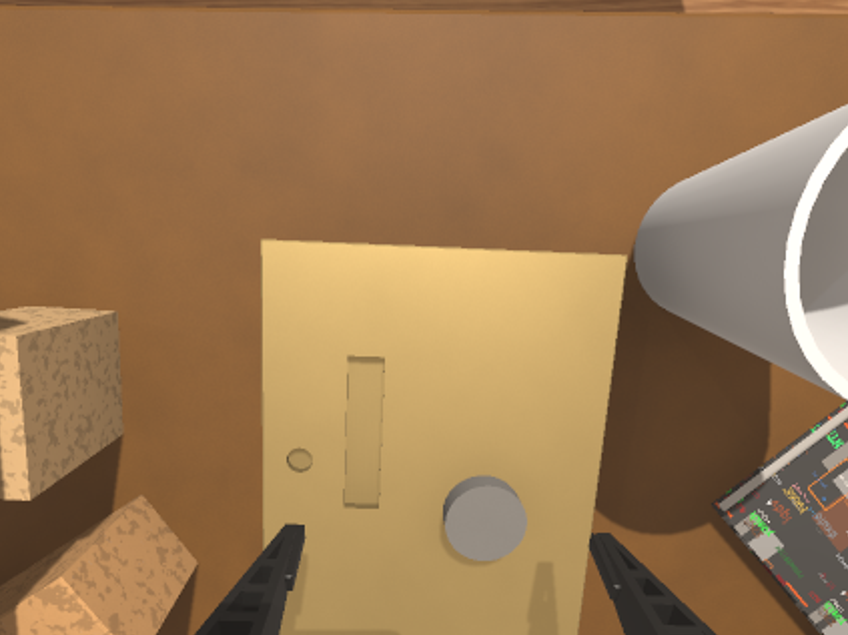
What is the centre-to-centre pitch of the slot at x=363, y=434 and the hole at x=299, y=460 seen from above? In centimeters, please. ~2 centimetres
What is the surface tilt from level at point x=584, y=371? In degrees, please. ~0°
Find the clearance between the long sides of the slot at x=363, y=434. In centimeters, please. ~1 centimetre
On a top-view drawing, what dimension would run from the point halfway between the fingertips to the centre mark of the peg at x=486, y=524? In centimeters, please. ~2 centimetres
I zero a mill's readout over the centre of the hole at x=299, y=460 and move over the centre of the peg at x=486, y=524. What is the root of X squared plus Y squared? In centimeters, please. ~6 centimetres
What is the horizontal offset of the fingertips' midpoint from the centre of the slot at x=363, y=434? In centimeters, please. ~3 centimetres
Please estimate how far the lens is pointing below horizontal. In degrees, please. ~82°
